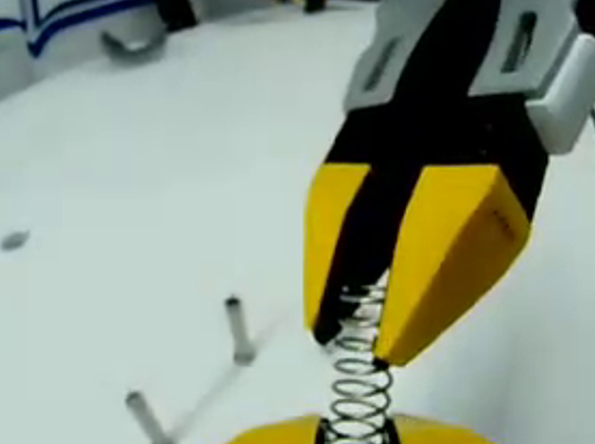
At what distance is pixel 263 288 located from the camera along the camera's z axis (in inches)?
15.01

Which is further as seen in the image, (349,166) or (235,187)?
(235,187)

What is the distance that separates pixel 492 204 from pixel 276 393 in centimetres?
24.3

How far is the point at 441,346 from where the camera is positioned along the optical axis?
0.319 m

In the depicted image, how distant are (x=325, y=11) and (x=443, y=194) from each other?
1553mm

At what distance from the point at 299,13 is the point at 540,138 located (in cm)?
150.7

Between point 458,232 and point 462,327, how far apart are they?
0.272m

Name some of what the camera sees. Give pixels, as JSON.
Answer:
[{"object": "spring", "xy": [353, 397]}]

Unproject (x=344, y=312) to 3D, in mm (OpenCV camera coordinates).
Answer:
(12, 23, 112)

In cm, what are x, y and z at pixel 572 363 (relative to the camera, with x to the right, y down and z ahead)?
(20.5, 11.1, 28.9)

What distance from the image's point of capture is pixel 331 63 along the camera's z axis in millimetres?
913

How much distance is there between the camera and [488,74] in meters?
0.106

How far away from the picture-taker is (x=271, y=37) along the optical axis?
113.6 centimetres

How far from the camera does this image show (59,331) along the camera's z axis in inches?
13.37

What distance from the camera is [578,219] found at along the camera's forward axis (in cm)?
43.6

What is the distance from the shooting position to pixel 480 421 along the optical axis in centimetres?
26.3

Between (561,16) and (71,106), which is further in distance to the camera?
(71,106)

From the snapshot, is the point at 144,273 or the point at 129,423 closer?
the point at 129,423
